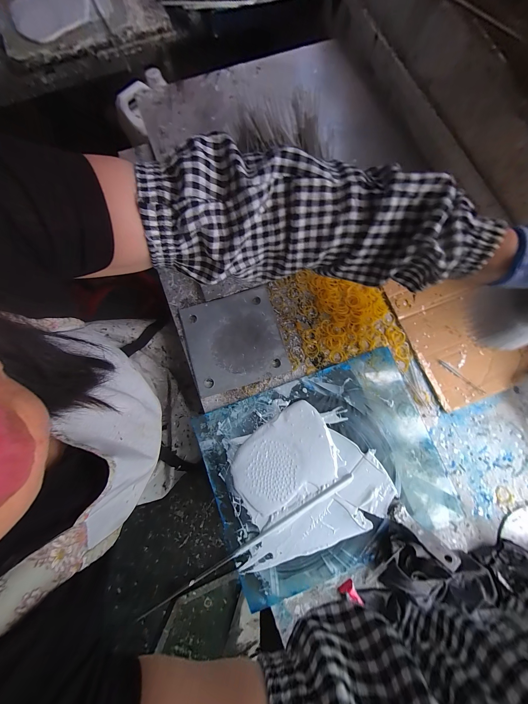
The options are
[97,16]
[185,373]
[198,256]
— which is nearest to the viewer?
[198,256]

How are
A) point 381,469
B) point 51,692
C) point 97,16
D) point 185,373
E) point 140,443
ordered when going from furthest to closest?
point 97,16 → point 185,373 → point 381,469 → point 140,443 → point 51,692

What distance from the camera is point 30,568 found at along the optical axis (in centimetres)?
14.7

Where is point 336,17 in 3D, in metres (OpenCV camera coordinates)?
(0.204, -0.939, 0.648)

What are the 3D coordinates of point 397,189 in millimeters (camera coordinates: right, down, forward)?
(106, -129, 184)

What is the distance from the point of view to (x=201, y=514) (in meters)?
1.09

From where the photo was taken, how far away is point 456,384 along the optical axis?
0.47m

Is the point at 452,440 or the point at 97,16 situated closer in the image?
the point at 452,440

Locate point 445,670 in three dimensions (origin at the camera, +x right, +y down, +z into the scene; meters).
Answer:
(0.109, 0.192, 0.139)

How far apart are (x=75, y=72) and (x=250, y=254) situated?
1051 mm

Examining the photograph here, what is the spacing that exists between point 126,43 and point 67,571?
3.940ft

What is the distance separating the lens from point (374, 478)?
16.90 inches

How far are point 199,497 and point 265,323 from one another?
1.02 m

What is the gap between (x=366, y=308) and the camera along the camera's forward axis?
49.4 centimetres

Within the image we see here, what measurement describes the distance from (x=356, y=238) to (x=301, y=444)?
1.200ft

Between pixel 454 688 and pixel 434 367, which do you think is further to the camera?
pixel 434 367

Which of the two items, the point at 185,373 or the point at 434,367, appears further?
the point at 185,373

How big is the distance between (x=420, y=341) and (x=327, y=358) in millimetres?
200

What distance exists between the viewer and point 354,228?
204 mm

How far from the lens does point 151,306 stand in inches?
42.29

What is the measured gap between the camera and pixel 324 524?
1.386 feet

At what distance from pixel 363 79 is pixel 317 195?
0.76m

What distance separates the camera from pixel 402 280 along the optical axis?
0.25 meters
